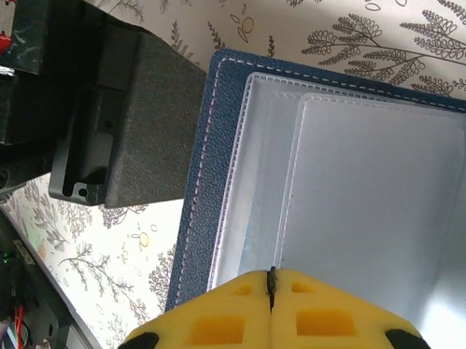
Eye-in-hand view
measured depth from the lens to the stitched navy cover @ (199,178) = 115 mm.
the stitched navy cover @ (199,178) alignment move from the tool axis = Left: 22 mm, then up: 15 mm.
